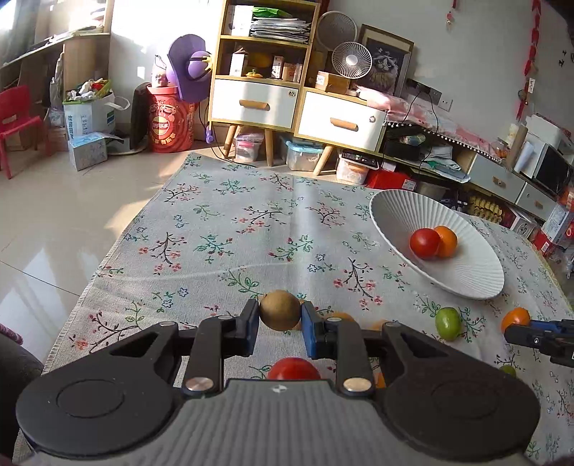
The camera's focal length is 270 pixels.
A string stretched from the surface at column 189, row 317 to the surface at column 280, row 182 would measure 25.9 cm.
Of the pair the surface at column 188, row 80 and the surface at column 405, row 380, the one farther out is the surface at column 188, row 80.
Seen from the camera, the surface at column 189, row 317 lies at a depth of 19.9 cm.
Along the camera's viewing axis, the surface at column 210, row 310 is 20.8 cm out.
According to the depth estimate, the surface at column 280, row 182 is 39.5 cm from the camera.
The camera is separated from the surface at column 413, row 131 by 99.0 cm.
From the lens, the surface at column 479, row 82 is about 96.6 cm away.
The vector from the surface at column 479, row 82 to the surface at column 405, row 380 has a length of 171.9 cm.
